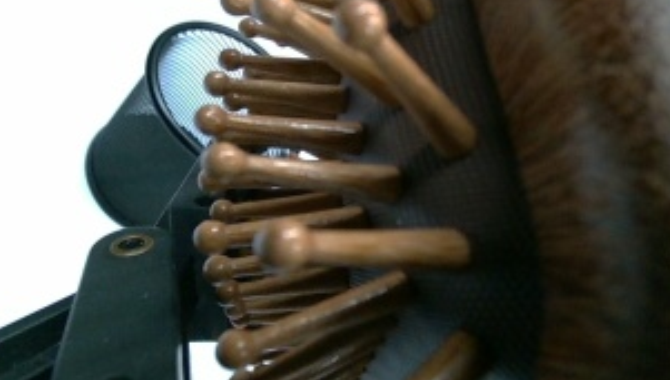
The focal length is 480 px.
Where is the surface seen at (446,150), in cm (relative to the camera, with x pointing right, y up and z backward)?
(1.4, 0.5, -6.1)

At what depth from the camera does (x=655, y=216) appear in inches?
1.64

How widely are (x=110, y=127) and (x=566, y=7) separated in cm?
25.9

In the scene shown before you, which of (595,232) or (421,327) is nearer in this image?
(595,232)

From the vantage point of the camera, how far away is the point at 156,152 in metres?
0.231

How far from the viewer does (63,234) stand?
0.255m

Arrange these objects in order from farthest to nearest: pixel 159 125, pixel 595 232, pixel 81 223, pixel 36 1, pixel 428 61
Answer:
pixel 36 1 → pixel 81 223 → pixel 159 125 → pixel 428 61 → pixel 595 232

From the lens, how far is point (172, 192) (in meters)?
0.251

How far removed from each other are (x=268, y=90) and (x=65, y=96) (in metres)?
0.251

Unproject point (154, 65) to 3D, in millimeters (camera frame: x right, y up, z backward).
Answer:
(-81, 56, -214)

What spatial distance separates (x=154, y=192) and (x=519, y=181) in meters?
0.234

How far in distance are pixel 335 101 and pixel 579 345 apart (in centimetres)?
5.6

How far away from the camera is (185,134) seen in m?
0.213

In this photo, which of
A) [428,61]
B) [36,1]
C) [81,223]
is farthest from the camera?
[36,1]

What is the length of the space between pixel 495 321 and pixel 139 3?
37.1 centimetres

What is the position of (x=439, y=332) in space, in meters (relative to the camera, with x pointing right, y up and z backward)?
(0.014, -0.019, -0.065)

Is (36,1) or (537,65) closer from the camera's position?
(537,65)

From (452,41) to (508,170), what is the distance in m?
0.019

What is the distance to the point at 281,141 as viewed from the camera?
8.0 cm

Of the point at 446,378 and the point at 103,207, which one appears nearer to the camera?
the point at 446,378

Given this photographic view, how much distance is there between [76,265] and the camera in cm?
25.4

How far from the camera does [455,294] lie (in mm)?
62

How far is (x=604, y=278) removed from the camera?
0.045 meters
